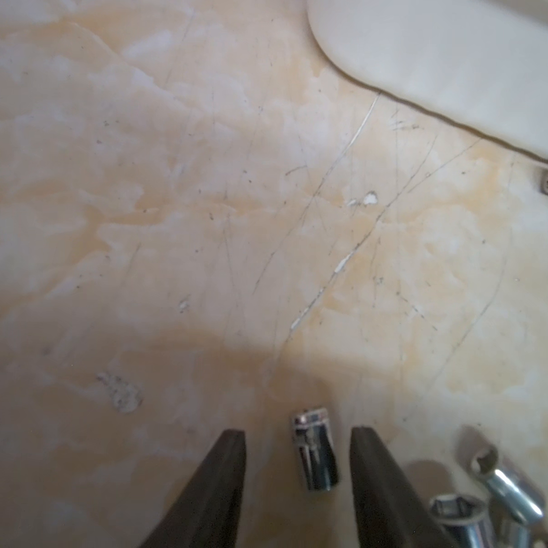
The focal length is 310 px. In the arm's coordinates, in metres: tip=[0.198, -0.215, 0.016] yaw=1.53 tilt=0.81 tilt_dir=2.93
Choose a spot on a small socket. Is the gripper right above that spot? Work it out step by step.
Small socket: pixel (315, 455)
Where the gripper would land: (292, 441)
Gap right in the image ≈ 0.006 m
Gap up in the image ≈ -0.004 m
Image right, in the arm's axes = (cos(yaw), sin(yaw)) = (cos(1.53), sin(1.53)) = (0.041, 0.999)
Image up, in the arm's axes = (-sin(yaw), cos(yaw)) = (-0.999, 0.041)
Move = gap right × image right + gap up × image up = 0.006 × (0.041, 0.999) + (-0.004) × (-0.999, 0.041) = (0.004, 0.006) m
Goal = tip + move = (0.198, -0.215) + (0.004, 0.006) = (0.202, -0.209) m
Distance to move = √(0.004² + 0.006²) = 0.007 m
Lined up (within 0.02 m)? 0.007 < 0.02, so yes
